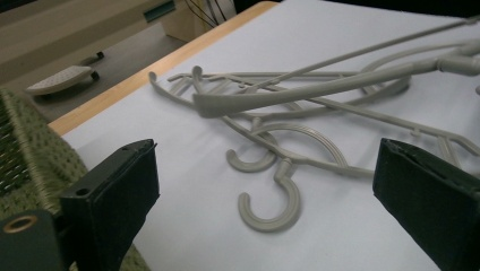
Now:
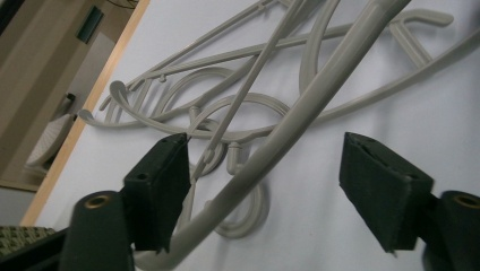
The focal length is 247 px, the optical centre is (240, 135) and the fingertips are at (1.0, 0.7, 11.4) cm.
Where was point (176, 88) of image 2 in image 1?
[249, 98]
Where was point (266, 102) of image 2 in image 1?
[328, 143]
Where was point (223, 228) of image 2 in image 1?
[249, 217]
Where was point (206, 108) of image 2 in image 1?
[269, 124]
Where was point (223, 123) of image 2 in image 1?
[280, 142]
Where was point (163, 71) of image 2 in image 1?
[245, 80]
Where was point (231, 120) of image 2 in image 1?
[291, 142]
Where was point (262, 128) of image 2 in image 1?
[316, 159]
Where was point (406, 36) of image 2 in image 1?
[449, 149]
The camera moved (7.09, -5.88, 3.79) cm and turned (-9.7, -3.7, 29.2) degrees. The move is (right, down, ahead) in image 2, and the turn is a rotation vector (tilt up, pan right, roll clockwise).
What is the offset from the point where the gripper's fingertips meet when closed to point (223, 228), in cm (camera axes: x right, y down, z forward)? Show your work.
In image 1: (249, 217)
Lens distortion: small
Corrected for the turn = (249, 217) rotated by (9.7, 3.7, -29.2) degrees = (291, 157)
Parallax in y = 157 - 228 = -71 px
Pixels from centre = 157 - 135 = 22 px
Depth = (focal length * move down - pixels from centre * move ahead) / parallax = (247 * (-5.88) - 22 * 3.79) / (-71) = (-1452.36 - 83.38) / (-71) = -1535.74 / (-71) = 21.6 cm
Right of the camera = (x - centre x) * depth / focal length = (223 - 240) * 21.6 / 247 = -1.5 cm
Down from the camera = (y - centre y) * depth / focal length = (228 - 135) * 21.6 / 247 = 8.1 cm
Offset = (right, down, depth) - fingertips = (-1.5, 8.1, 21.6) - (1.0, 0.7, 11.4) = (-2.5, 7.4, 10.2) cm
Would closing now pinch that exact spot? no
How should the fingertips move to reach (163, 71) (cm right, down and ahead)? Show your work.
In image 1: (245, 80)
Lens distortion: small
Corrected for the turn = (245, 80) rotated by (9.7, 3.7, -29.2) degrees = (221, 37)
Parallax in x = 221 - 163 = 58 px
Pixels from centre = 221 - 240 = -19 px
Depth = (focal length * move right - pixels from centre * move ahead) / parallax = (247 * 7.09 - (-19) * 3.79) / 58 = (1751.23 - (-72.01)) / 58 = 1823.24 / 58 = 31.4 cm
Right of the camera = (x - centre x) * depth / focal length = (163 - 240) * 31.4 / 247 = -9.8 cm
Down from the camera = (y - centre y) * depth / focal length = (71 - 135) * 31.4 / 247 = -8.1 cm
Offset = (right, down, depth) - fingertips = (-9.8, -8.1, 31.4) - (1.0, 0.7, 11.4) = (-10.8, -8.8, 20.0) cm
Would closing now pinch that exact spot? no
